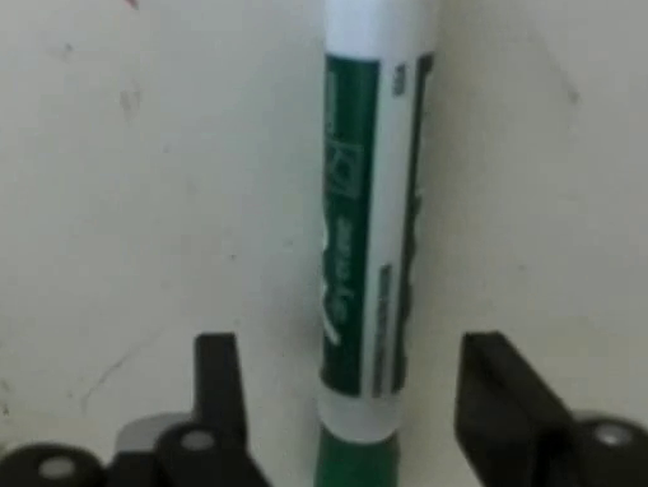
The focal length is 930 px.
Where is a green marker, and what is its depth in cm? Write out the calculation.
Position in the image: (364, 226)
Endpoints: (323, 235), (416, 242)
Apparent size = √((416 − 323)² + (242 − 235)²) = 93 px
Actual size ≈ 1.7 cm
Depth = focal length × actual size ÷ apparent size = 930 × 1.7 ÷ 93 = 17.0 cm
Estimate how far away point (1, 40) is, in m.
0.162
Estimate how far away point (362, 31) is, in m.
0.151
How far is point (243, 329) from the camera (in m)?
0.188
